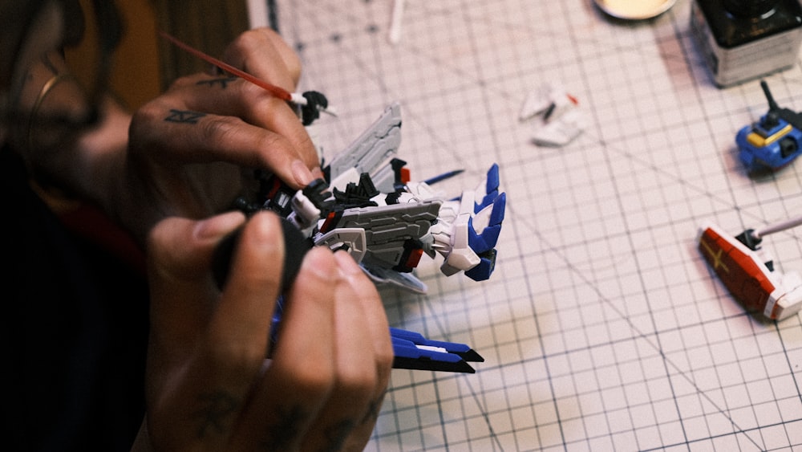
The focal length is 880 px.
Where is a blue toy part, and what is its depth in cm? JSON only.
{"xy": [487, 239], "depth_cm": 34.1}
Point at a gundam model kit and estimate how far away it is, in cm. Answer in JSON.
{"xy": [375, 218], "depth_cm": 32.9}
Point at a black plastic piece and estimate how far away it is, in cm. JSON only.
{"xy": [289, 254], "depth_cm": 27.3}
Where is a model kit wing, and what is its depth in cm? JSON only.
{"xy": [386, 231], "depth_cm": 33.6}
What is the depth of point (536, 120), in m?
0.44
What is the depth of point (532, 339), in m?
0.39
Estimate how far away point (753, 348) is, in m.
0.37
